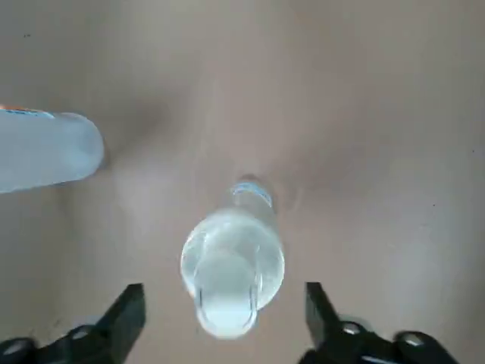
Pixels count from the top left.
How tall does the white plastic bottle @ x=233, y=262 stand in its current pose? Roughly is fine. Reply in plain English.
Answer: Its top is 10 inches up.
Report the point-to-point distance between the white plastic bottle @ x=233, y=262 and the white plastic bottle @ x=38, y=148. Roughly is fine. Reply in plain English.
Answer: Just about 9 inches.
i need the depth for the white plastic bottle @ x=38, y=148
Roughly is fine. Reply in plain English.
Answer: Its depth is about 11 inches.
